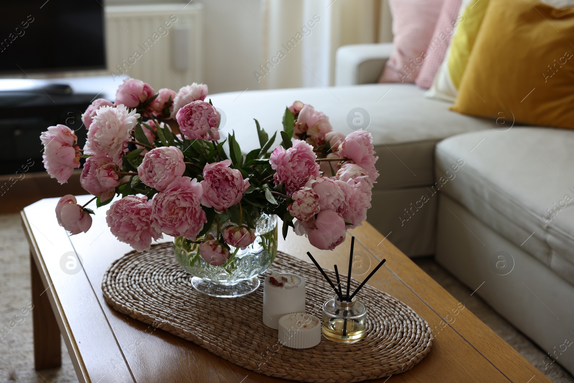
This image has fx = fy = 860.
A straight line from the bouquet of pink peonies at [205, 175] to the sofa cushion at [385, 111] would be 1.25 metres long.
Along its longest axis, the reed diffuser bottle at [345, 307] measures 0.16 metres.
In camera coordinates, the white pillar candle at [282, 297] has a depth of 1.33 metres.
